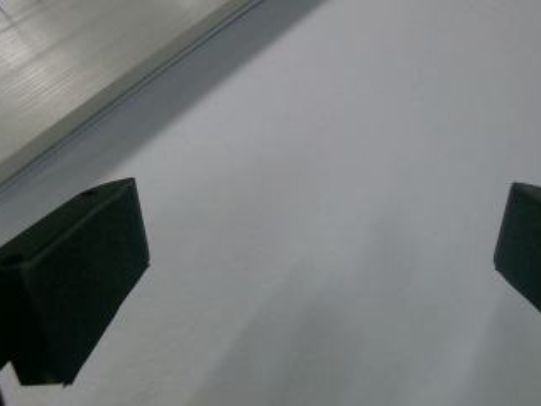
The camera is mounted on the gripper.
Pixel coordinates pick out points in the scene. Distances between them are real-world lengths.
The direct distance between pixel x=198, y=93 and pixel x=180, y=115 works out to 0.8 inches.
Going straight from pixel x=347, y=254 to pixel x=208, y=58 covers 6.5 inches.
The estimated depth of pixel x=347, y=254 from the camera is 6.0 inches.
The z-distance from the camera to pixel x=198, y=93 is 8.8 inches.
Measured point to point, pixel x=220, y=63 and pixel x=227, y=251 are 5.3 inches apart.
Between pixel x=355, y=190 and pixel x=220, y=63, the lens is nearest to pixel x=355, y=190.
